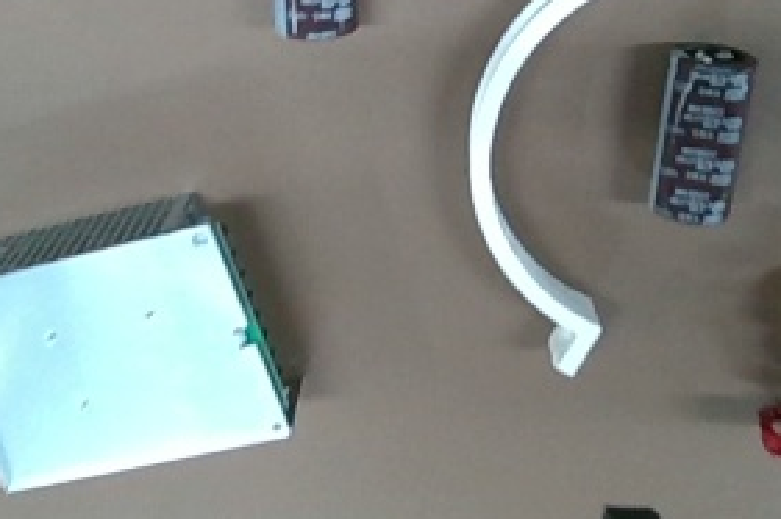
Operator: For a two-finger grasp, how wide is the capacitor at pixel (710, 79)?
A. 0.044 m
B. 0.110 m
C. 0.069 m
D. 0.027 m
Robot: D
Operator: Checking: how far is the capacitor at pixel (710, 79) from my camera right now?
A. 0.373 m
B. 0.184 m
Robot: A
Operator: Give an estimate of the overall length of the capacitor at pixel (710, 79).
A. 0.267 m
B. 0.167 m
C. 0.065 m
D. 0.104 m
Robot: C
